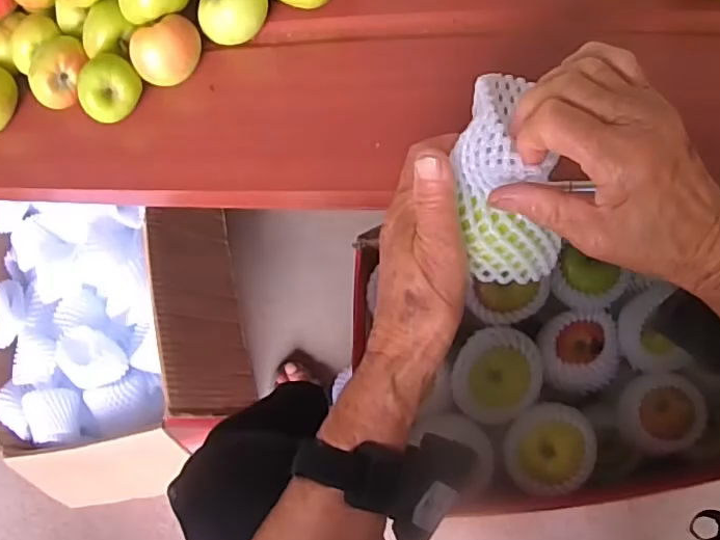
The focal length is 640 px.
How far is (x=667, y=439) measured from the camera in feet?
1.735

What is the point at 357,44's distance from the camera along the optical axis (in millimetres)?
500

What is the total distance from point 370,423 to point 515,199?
0.138 meters

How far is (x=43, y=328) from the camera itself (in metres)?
0.700

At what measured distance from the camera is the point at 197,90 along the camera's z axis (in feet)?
1.738

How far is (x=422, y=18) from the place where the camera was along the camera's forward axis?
49.9cm

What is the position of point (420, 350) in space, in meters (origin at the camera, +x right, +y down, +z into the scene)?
(0.031, 0.042, 0.329)

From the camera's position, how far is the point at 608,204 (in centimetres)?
27.1

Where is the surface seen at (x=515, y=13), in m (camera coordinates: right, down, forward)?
(0.124, -0.209, 0.481)

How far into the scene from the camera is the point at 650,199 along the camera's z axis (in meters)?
0.256

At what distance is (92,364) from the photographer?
0.667m

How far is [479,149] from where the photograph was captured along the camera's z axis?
30.5cm

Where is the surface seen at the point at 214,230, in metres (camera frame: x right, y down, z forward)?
(-0.184, -0.045, 0.794)
